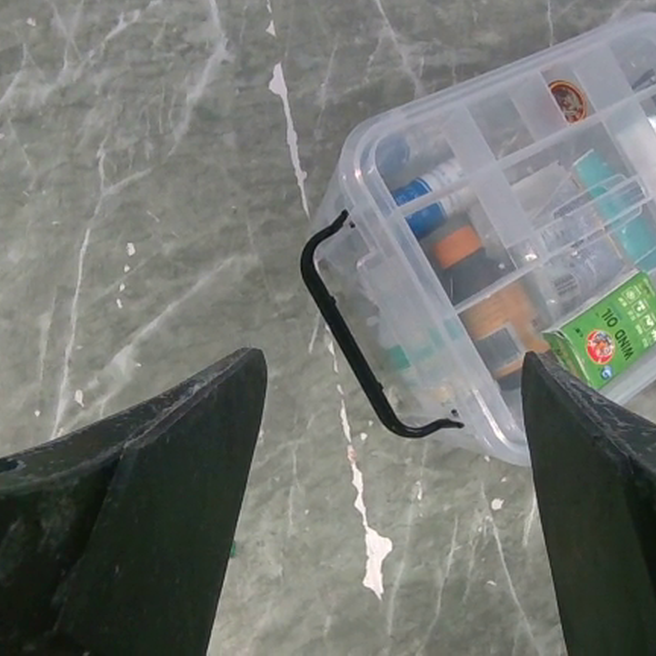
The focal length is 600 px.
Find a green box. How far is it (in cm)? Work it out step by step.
Location: (608, 336)
Opposite edges: (594, 303), (633, 364)
Apparent span = sqrt((633 - 594)**2 + (364 - 303)**2) = 72 px
Real span ~ 3.3 cm
Distance = focal length * real span / apparent span = 600 * 3.3 / 72 = 27.5 cm
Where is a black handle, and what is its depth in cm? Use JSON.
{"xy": [321, 295], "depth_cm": 28.5}
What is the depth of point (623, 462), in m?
0.081
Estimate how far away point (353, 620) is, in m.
0.332
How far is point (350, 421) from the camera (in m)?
0.350
